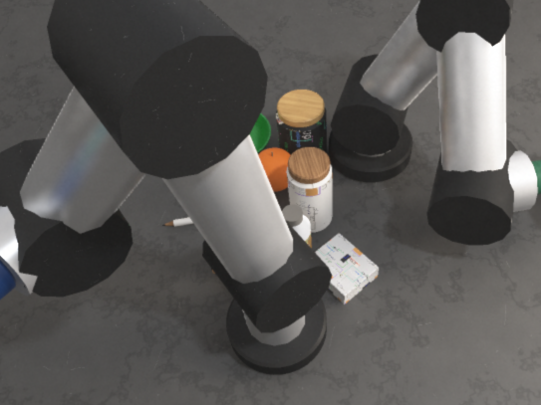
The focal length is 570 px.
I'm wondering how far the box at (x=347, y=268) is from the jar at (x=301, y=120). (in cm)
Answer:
24.9cm
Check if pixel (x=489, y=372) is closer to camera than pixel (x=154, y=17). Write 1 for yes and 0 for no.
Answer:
0
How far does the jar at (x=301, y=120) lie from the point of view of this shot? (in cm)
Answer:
91.1cm
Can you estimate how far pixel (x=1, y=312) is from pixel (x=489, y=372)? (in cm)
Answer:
72.3cm
